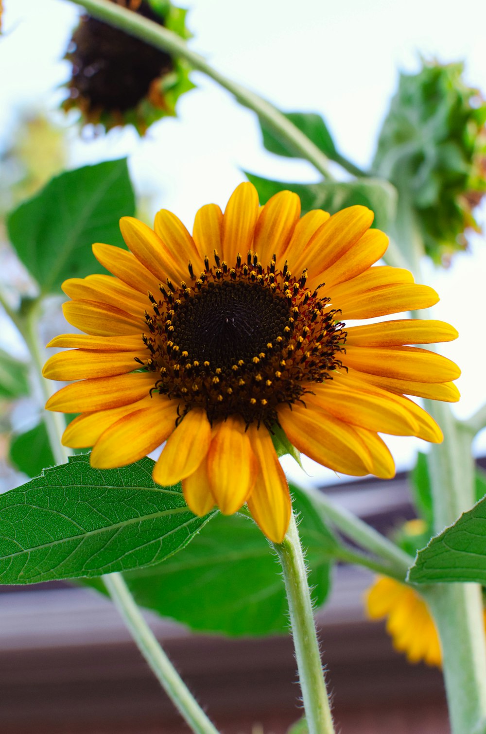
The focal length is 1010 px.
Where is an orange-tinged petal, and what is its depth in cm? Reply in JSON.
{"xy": [269, 488], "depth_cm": 25.2}
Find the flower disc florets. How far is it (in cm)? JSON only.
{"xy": [241, 338], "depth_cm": 30.2}
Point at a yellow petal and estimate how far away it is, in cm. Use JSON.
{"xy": [402, 362], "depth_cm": 27.1}
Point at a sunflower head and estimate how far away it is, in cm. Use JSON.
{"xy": [247, 350], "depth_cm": 30.0}
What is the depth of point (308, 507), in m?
0.418
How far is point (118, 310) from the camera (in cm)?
29.7
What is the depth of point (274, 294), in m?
0.313
